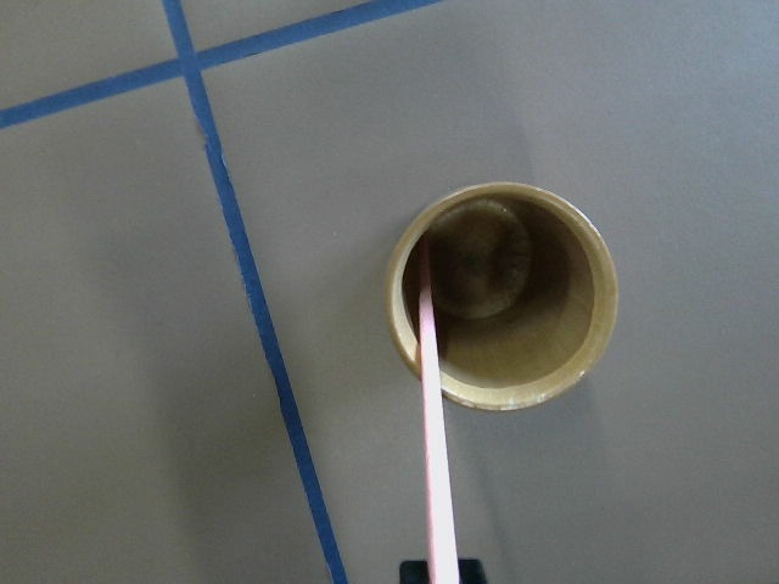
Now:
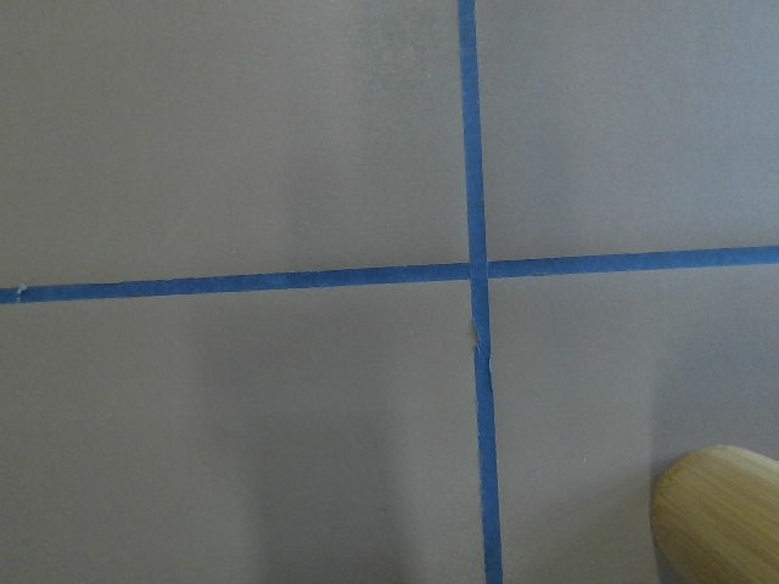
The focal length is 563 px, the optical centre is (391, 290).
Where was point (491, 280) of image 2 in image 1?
[203, 71]
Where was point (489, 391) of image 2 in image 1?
[229, 186]
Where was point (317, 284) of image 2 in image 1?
[32, 115]
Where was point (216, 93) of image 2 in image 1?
out of view
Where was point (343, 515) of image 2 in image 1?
[121, 337]
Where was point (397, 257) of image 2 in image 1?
[104, 68]
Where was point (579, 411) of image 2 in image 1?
[320, 186]
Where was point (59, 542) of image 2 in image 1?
out of view
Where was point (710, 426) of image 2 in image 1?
[447, 172]
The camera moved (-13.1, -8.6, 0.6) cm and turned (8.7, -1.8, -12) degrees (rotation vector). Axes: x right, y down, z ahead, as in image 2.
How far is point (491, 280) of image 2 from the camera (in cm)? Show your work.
Match in image 1: (203, 71)
Lens distortion: small
Corrected for the turn = (203, 71) rotated by (-8.7, 1.8, 12) degrees = (269, 136)
Disparity in x = 269 − 491 = -222 px
Pixels from centre = 269 − 391 = -122 px
Depth = (focal length × move right − pixels from centre × move ahead) ÷ disparity = (563 × (-13.1) − (-122) × 0.6) ÷ (-222) = (-7375.3 − (-73.2)) ÷ (-222) = -7302.1 ÷ (-222) = 32.9 cm
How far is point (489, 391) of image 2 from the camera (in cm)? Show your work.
Match in image 1: (229, 186)
Lens distortion: small
Corrected for the turn = (229, 186) rotated by (-8.7, 1.8, 12) degrees = (267, 244)
Disparity in x = 267 − 489 = -222 px
Pixels from centre = 267 − 391 = -124 px
Depth = (focal length × move right − pixels from centre × move ahead) ÷ disparity = (563 × (-13.1) − (-124) × 0.6) ÷ (-222) = (-7375.3 − (-74.4)) ÷ (-222) = -7300.9 ÷ (-222) = 32.9 cm
